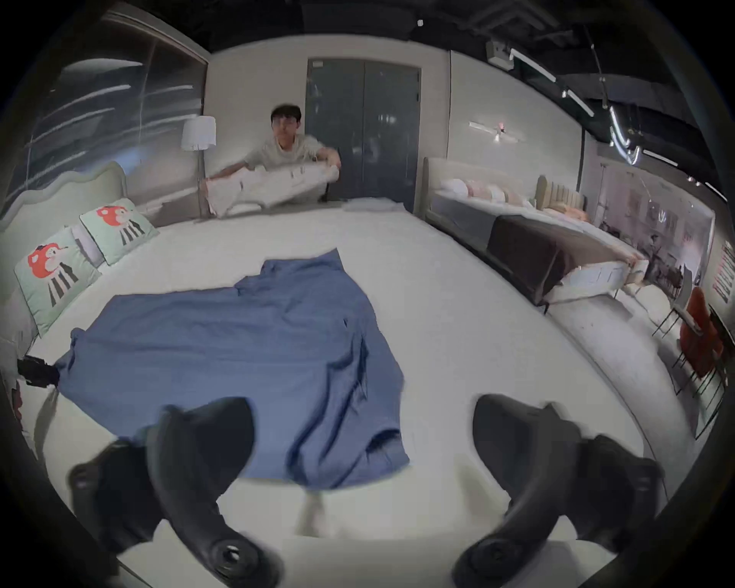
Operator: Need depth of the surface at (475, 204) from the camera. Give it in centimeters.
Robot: Depth: 173.7 centimeters.
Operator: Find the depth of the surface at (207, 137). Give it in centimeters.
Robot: Roughly 134.8 centimeters from the viewpoint.
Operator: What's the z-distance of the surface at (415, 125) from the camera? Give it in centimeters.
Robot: It's roughly 224.3 centimeters from the lens.
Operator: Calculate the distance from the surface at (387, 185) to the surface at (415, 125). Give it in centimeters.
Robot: About 93.4 centimeters apart.
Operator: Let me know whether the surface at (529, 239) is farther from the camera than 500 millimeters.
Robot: Yes.
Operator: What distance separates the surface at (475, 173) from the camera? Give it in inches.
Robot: 97.9 inches or so.
